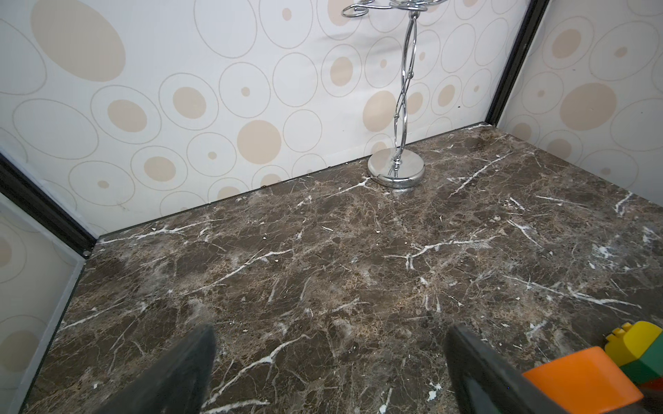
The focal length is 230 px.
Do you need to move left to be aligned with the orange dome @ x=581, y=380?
nope
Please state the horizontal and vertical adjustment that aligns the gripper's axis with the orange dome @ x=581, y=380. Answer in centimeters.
Move 18.7 centimeters to the right and 9.6 centimeters down.
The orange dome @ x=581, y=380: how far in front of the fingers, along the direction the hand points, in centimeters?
Around 3.6 centimeters to go.
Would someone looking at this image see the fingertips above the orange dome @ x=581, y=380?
Yep.
